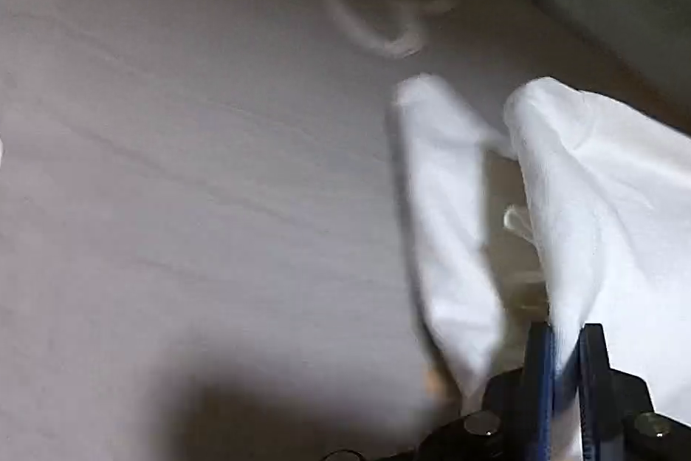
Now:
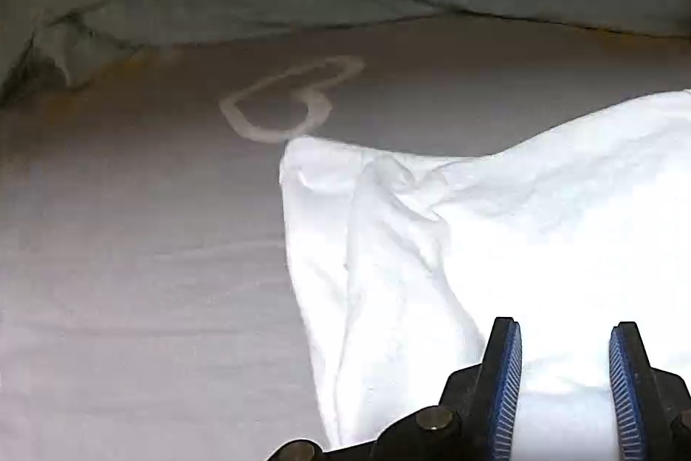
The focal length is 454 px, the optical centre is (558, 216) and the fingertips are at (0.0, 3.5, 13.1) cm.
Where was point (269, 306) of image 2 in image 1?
[366, 225]
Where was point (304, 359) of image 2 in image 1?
[405, 293]
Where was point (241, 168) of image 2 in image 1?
[332, 55]
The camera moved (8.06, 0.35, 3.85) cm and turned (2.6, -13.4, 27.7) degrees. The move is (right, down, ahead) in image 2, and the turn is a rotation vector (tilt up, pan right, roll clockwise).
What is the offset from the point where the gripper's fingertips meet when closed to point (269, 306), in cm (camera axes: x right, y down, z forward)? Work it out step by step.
Match in image 1: (366, 225)
Lens distortion: too large to triangulate
Depth ~ 13.8 cm
Right of the camera ~ -10.5 cm
Down from the camera ~ 3.3 cm
Offset = (right, down, depth) - fingertips = (-10.5, 3.3, 13.8) - (0.0, 3.5, 13.1) = (-10.5, -0.2, 0.7) cm
Is that point where the fingertips would close? no
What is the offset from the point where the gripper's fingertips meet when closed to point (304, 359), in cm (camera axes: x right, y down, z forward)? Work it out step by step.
Match in image 1: (405, 293)
Lens distortion: too large to triangulate
Depth ~ 12.5 cm
Right of the camera ~ -8.2 cm
Down from the camera ~ 4.6 cm
Offset = (right, down, depth) - fingertips = (-8.2, 4.6, 12.5) - (0.0, 3.5, 13.1) = (-8.2, 1.1, -0.6) cm
Is that point where the fingertips would close? no
